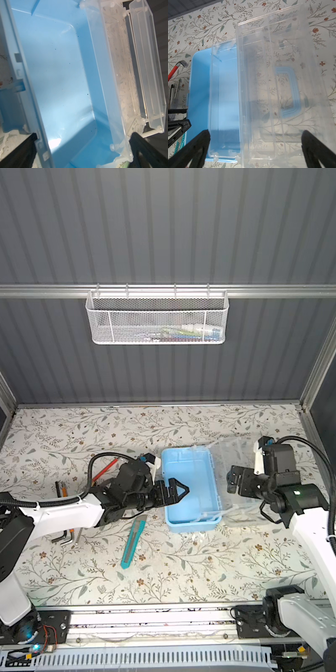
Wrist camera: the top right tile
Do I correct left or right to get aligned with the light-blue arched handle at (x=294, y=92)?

right

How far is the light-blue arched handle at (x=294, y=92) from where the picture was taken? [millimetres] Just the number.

252

